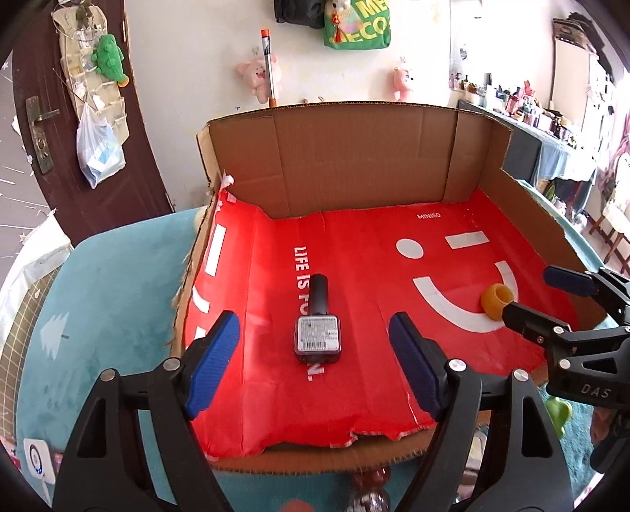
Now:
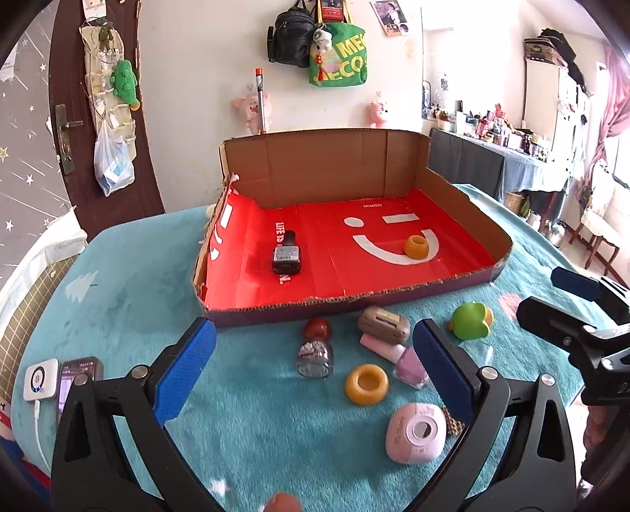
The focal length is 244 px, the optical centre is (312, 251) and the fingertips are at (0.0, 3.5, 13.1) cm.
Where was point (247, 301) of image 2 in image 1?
[259, 423]
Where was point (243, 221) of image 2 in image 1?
[243, 252]
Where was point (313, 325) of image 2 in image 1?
[368, 477]
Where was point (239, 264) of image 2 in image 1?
[241, 348]
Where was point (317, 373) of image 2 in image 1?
out of view
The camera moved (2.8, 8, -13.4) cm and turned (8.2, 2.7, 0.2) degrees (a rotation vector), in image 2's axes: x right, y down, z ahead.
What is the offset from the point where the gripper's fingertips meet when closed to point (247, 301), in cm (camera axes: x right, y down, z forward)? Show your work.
In image 1: (259, 423)
Lens distortion: too large to triangulate
Estimated depth: about 24.8 cm
Right of the camera: about -6.9 cm
Down from the camera: about 5.3 cm
Offset = (right, down, depth) - fingertips = (-6.9, 5.3, 24.8) - (0.0, 3.5, 13.1) = (-6.9, 1.8, 11.7) cm
Would the fingertips close on that exact spot? no
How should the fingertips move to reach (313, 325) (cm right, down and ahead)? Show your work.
In image 1: (368, 477)
Lens distortion: too large to triangulate
Estimated depth: about 21.1 cm
Right of the camera: about 0.0 cm
Down from the camera: about 6.6 cm
Offset = (right, down, depth) - fingertips = (0.0, 6.6, 21.1) - (0.0, 3.5, 13.1) = (0.0, 3.1, 8.0) cm
Would the fingertips close on that exact spot? no
